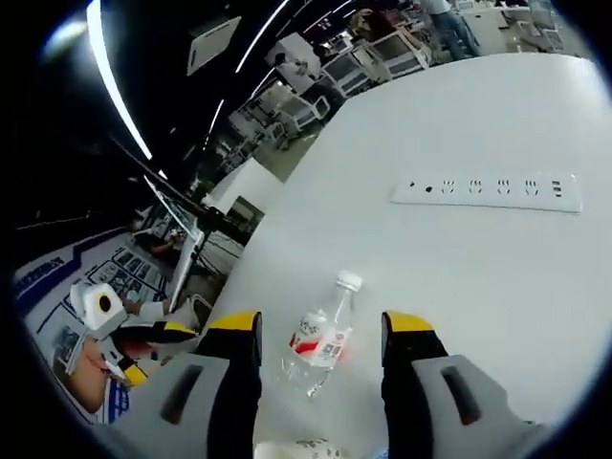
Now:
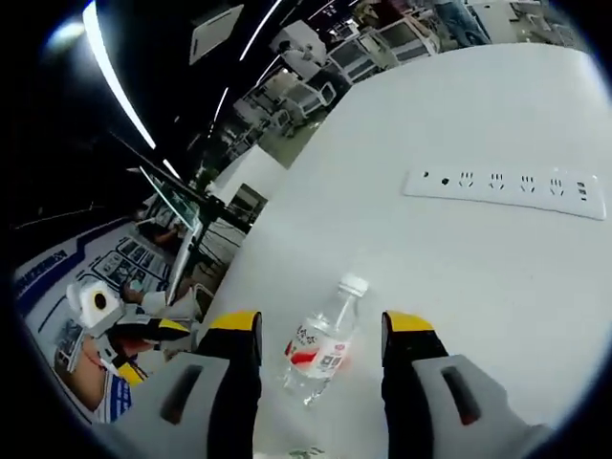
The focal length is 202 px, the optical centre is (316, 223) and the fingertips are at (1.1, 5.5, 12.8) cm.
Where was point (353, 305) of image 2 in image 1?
[349, 301]
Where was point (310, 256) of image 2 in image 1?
[307, 262]
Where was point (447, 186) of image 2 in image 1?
[430, 194]
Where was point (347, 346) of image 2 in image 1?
[346, 336]
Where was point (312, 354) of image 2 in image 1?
[314, 343]
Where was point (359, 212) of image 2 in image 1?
[352, 220]
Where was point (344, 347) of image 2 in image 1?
[343, 337]
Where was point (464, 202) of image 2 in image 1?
[451, 207]
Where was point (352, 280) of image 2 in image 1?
[347, 277]
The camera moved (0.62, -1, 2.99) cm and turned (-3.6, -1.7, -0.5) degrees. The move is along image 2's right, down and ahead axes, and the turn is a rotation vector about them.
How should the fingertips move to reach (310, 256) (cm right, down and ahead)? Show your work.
Same point in image 1: (307, 262)
Lens distortion: small
With the camera's turn undone = (307, 262) rotated by (3.6, 1.7, 0.5) degrees = (313, 249)
Disparity in y = 249 - 256 = -7 px, too small to triangulate
Estimated depth ≈ 33.1 cm
Right of the camera ≈ -1.1 cm
Down from the camera ≈ 5.6 cm
Offset = (right, down, depth) - fingertips = (-1.1, 5.6, 33.1) - (1.1, 5.5, 12.8) = (-2.2, 0.1, 20.3) cm
Is that point where the fingertips would close? no
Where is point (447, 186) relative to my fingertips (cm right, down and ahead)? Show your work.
Same point in image 1: (430, 194)
Lens distortion: too large to triangulate
Estimated depth ≈ 21.0 cm
Right of the camera ≈ 16.1 cm
Down from the camera ≈ -4.5 cm
Offset = (right, down, depth) - fingertips = (16.1, -4.5, 21.0) - (1.1, 5.5, 12.8) = (15.0, -10.0, 8.2) cm
Is that point where the fingertips would close? no
